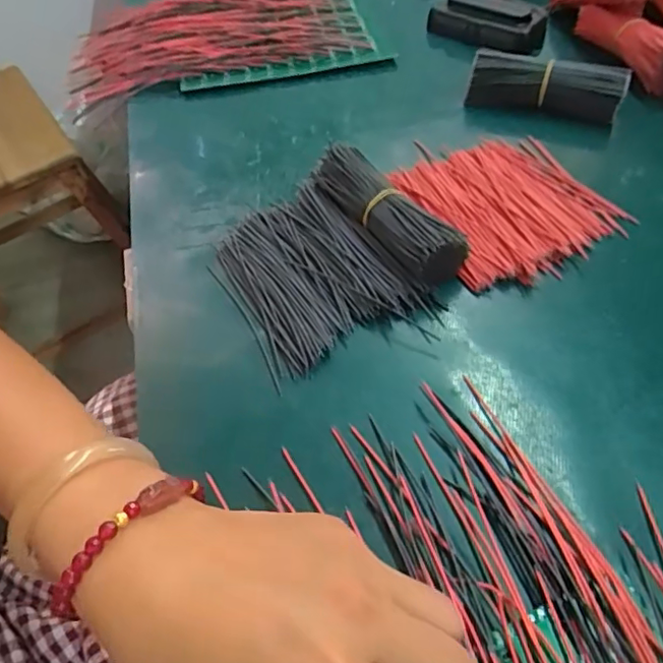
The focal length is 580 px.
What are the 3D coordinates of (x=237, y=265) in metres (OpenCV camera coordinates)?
(-0.061, -0.042, 0.374)

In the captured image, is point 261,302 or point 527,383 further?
point 261,302

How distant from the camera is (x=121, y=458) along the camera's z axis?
0.743 ft

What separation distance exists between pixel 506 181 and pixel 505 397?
0.169 metres

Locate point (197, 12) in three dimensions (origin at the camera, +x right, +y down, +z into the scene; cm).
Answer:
(-13.7, -32.6, 59.5)

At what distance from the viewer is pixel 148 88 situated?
0.527 m

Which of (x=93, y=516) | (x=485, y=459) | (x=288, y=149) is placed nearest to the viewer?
(x=93, y=516)

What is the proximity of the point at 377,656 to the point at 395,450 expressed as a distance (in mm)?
118

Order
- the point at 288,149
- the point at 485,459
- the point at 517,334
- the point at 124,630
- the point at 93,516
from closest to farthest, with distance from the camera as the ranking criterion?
the point at 124,630, the point at 93,516, the point at 485,459, the point at 517,334, the point at 288,149

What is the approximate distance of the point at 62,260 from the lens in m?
1.485

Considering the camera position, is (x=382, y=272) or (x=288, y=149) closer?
(x=382, y=272)

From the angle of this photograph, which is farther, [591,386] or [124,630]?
[591,386]

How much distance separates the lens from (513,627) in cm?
23.2

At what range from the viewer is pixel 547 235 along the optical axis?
0.364 meters

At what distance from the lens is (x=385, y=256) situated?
35.6cm

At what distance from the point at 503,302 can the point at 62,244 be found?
4.568ft

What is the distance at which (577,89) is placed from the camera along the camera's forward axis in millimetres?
440

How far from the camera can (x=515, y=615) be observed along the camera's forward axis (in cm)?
23.5

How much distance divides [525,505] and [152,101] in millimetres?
458

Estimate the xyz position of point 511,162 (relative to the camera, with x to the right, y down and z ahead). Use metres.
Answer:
(0.129, -0.121, 0.416)

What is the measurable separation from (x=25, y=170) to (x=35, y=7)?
680mm

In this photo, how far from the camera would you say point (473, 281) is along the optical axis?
1.159 feet

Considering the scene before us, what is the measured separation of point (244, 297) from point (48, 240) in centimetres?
131.8
